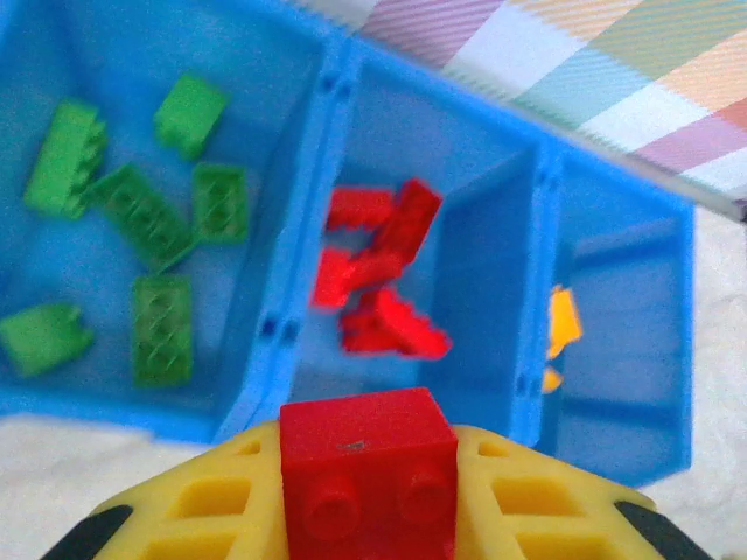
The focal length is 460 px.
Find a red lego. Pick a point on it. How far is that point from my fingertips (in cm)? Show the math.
Where the fingertips would meet: at (370, 454), depth ≈ 9.3 cm
Red lego: at (369, 460), depth ≈ 7.2 cm
Forward = object depth - fingertip depth = 7.2 - 9.3 = -2.1 cm
Right of the fingertips ≈ 0.0 cm
Down from the fingertips ≈ -0.7 cm
Distance = √(forward² + right² + down²) = √((-2.1)² + 0.0² + (-0.7)²) = 2.2 cm
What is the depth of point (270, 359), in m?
0.211
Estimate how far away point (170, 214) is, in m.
0.287
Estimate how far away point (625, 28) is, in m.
0.373
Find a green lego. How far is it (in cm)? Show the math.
Location: (190, 111)
Edge pixels: (171, 145), (207, 84)
Span in the image = √((207 - 171)² + (145 - 84)²) = 71 px
Actual span ≈ 4.6 cm
Distance from the camera = focal length × actual span / span in the image = 460 × 4.6 / 71 = 29.8 cm
